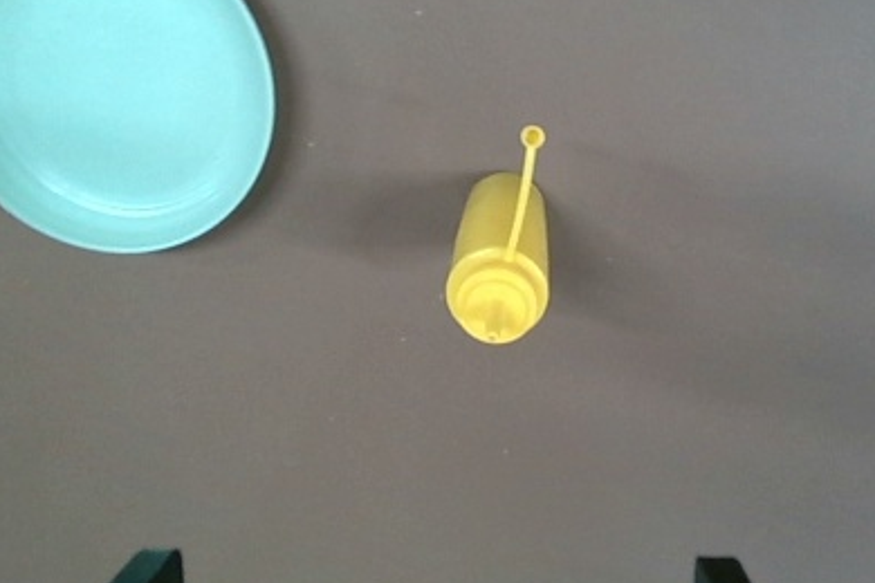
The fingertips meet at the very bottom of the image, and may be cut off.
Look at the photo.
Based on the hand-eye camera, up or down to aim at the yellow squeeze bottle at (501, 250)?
Up.
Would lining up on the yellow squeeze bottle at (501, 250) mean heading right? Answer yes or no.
Yes.
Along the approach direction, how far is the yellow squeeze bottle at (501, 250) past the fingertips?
24.3 cm.
